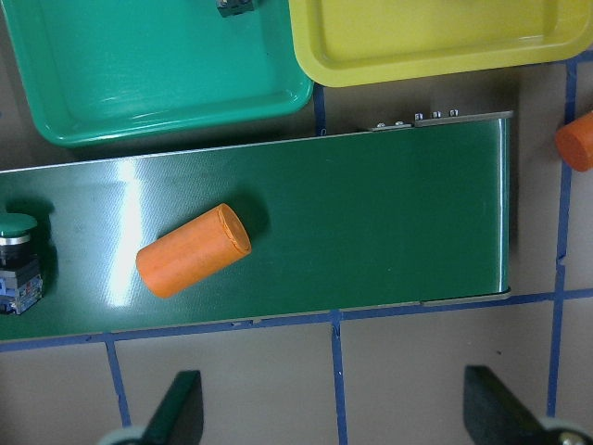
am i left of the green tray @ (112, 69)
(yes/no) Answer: no
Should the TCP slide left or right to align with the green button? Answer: left
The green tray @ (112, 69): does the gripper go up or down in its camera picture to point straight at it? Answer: up
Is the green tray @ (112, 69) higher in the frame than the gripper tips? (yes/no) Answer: yes
